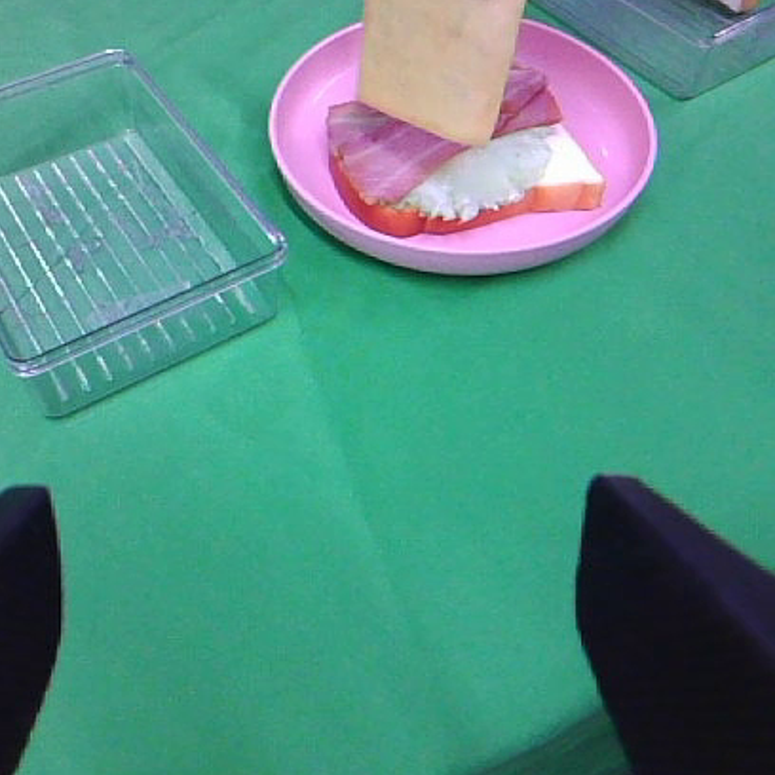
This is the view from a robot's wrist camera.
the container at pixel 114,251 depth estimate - 19.6 inches
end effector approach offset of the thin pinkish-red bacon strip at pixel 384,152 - 15.6 inches
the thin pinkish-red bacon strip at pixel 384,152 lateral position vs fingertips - 1.7 inches right
